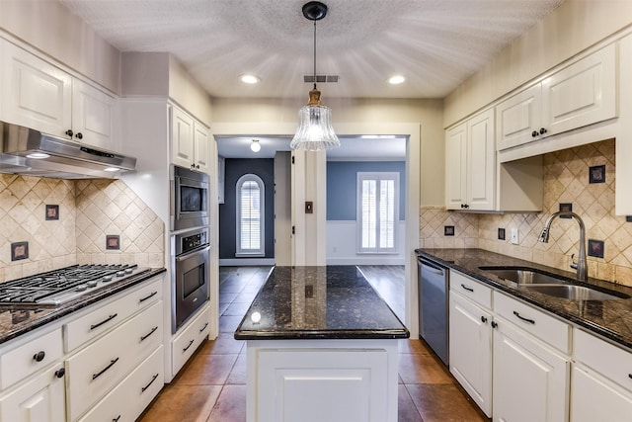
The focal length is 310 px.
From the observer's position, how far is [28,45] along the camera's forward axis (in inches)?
60.6

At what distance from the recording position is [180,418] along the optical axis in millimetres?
2000

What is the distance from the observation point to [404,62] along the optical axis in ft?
7.79

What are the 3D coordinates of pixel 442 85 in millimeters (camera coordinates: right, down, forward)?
(1163, -1150, 2820)

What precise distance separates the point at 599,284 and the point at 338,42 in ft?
6.97

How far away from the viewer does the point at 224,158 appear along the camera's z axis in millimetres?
6691

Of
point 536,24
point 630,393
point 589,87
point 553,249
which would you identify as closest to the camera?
point 630,393

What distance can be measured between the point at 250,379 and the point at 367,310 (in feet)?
1.83

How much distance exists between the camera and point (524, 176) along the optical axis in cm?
230

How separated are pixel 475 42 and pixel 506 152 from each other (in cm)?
79

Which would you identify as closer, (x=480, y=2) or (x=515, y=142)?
(x=480, y=2)

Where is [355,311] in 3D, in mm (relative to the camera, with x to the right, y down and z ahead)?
(171, 443, 1352)

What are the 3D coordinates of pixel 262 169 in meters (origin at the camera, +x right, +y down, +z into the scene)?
(-1.17, -0.90, 6.71)

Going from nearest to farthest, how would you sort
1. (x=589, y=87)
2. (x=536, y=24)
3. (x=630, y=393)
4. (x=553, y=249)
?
(x=630, y=393) → (x=589, y=87) → (x=536, y=24) → (x=553, y=249)

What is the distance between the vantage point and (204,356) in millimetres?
2793

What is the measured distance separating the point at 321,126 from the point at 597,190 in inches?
66.9

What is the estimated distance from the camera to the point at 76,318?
4.75 ft

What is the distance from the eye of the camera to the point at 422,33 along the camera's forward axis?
196 cm

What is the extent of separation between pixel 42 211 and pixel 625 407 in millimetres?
3027

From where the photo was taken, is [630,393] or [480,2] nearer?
[630,393]

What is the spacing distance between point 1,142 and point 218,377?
6.80 ft

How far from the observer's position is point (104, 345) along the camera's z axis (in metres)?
1.63

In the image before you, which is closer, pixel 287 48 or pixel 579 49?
pixel 579 49
